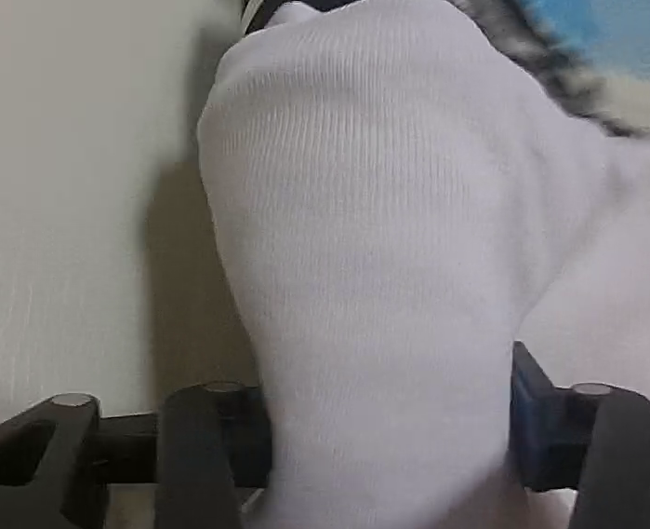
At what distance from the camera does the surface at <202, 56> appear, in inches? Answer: 9.0 inches
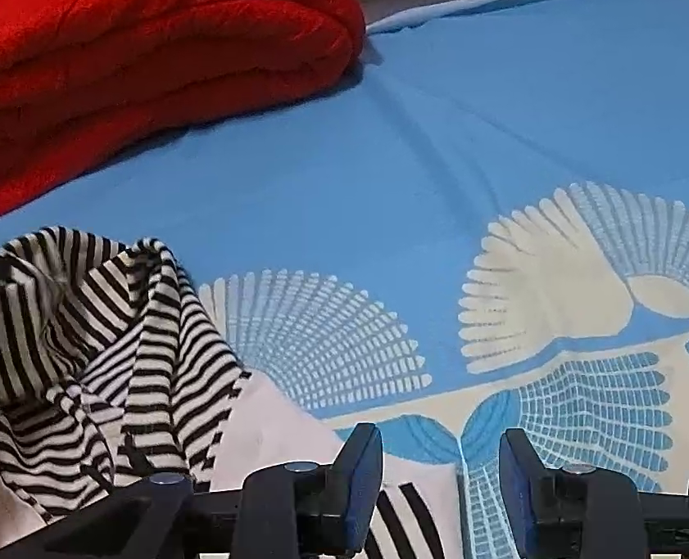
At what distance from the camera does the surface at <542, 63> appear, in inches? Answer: 25.9 inches
